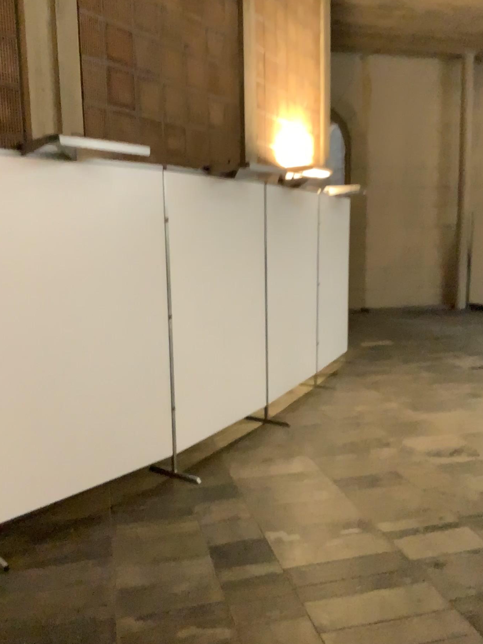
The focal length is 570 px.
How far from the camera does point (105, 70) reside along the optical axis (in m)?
3.44

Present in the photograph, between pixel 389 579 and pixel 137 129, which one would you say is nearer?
pixel 389 579

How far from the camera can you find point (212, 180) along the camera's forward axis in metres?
3.91

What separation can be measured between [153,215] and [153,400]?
113 centimetres

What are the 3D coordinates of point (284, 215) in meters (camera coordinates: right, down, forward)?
(0.37, -0.90, 4.85)

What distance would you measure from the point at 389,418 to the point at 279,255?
5.31ft

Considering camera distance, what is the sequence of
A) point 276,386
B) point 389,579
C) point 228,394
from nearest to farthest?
point 389,579, point 228,394, point 276,386

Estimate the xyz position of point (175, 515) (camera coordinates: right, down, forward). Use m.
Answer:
(-0.37, 1.07, 3.19)

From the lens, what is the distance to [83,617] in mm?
2341

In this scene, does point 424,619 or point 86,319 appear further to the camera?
point 86,319

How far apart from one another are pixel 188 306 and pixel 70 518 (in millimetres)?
1454

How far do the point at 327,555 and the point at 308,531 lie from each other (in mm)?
235

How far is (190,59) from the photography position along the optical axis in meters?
4.12

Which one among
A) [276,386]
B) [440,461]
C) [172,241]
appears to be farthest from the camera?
[276,386]

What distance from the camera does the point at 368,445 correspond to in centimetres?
414

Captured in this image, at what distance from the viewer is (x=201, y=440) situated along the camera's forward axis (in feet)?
13.2

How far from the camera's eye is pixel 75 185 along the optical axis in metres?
3.00

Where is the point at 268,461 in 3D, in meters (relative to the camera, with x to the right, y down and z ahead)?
(0.19, 0.95, 3.90)

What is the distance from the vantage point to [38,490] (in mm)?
3023

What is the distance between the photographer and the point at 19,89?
297cm

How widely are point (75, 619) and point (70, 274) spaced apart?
1636mm

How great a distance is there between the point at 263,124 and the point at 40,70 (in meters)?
2.16
